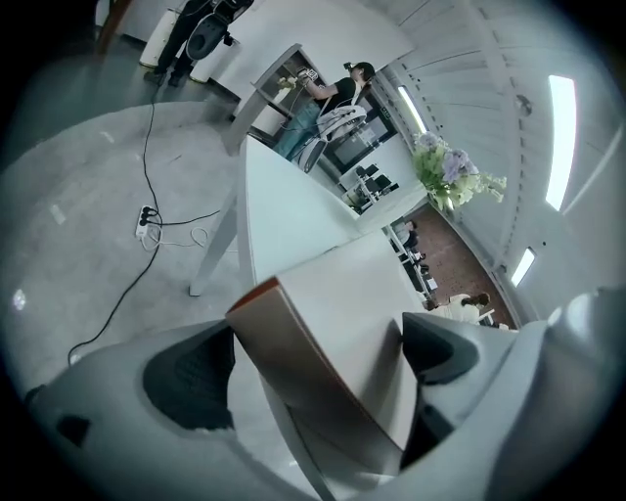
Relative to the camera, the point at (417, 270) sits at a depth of 3.62 meters.
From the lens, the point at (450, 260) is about 3.53 meters away.
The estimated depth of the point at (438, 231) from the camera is 4.18 meters.
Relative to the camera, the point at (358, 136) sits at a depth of 3.81 meters.
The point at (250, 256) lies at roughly 0.11 meters from the camera.
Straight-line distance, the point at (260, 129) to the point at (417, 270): 4.56 meters.
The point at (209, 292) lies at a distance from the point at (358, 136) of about 5.17 meters.
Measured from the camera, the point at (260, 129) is 1.40 meters away.
